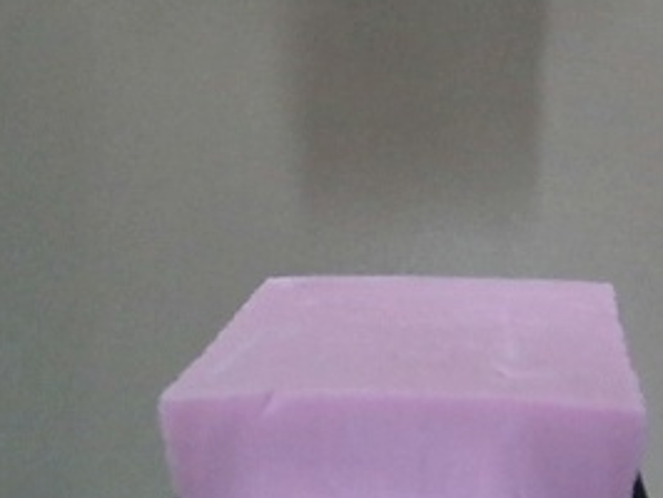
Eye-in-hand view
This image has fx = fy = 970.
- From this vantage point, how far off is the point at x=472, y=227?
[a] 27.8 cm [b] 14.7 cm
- [a]
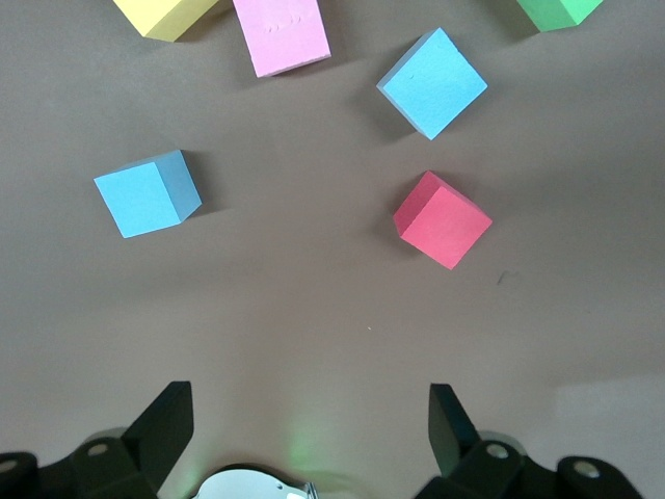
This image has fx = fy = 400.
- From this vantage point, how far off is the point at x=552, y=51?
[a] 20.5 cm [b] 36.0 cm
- [b]
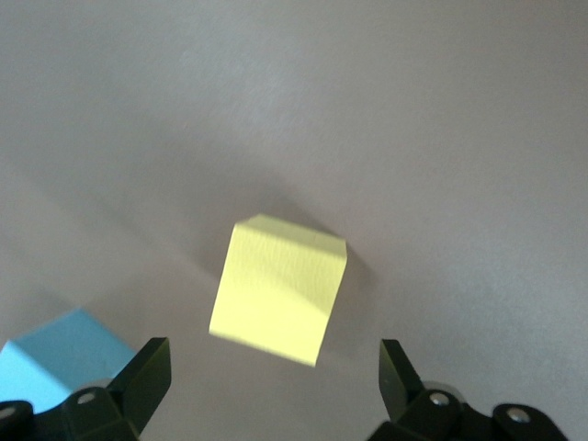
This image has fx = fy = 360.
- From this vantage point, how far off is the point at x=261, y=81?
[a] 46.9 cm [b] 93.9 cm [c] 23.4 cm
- [c]
